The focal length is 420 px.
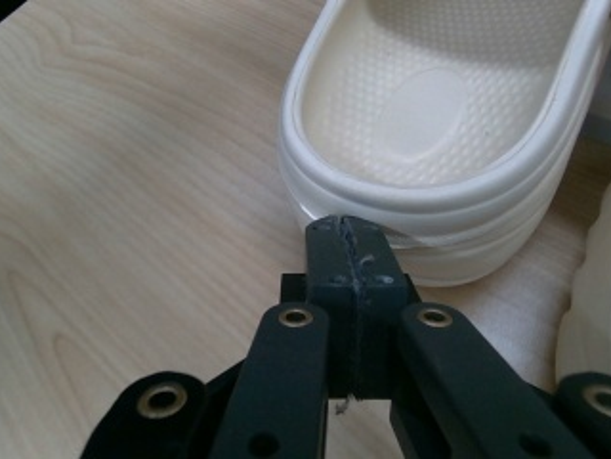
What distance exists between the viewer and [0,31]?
1.026ft

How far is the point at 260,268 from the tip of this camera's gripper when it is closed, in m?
0.064

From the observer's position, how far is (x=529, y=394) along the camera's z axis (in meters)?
0.055

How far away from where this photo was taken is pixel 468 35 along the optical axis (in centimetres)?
15.4

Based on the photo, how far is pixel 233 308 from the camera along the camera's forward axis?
0.539ft

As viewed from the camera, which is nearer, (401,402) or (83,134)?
(401,402)

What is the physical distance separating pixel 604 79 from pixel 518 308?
9.9 centimetres

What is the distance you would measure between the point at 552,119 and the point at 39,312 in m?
0.209

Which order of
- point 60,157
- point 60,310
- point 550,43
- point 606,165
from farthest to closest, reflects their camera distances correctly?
point 60,157 → point 60,310 → point 606,165 → point 550,43

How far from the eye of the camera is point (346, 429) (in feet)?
0.431

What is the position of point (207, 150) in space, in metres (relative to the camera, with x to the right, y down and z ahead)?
(-0.049, -0.039, 0.206)

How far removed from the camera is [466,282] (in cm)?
13.9

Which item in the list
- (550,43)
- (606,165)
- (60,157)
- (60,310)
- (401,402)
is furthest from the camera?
(60,157)

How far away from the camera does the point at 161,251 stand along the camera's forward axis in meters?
0.185

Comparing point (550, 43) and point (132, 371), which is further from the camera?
point (132, 371)

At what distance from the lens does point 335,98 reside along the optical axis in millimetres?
154

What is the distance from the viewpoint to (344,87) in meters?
0.158

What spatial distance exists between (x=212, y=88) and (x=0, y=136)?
141 millimetres

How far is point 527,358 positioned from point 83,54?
0.301m

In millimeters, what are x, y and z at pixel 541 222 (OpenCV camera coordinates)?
(86, -2, 150)

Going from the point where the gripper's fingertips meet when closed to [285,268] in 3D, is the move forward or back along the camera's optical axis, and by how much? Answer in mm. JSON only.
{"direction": "forward", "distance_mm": 54}

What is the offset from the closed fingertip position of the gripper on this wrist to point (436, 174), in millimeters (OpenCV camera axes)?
(31, -23, 15)

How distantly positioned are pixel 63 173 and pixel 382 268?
20.7 centimetres

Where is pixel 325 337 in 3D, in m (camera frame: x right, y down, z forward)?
(0.003, 0.017, 0.067)

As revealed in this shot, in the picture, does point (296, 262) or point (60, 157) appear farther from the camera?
point (60, 157)

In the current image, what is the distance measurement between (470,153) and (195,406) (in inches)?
4.17

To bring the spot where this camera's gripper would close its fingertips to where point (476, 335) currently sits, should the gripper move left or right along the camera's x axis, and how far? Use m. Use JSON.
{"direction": "right", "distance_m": 0.019}
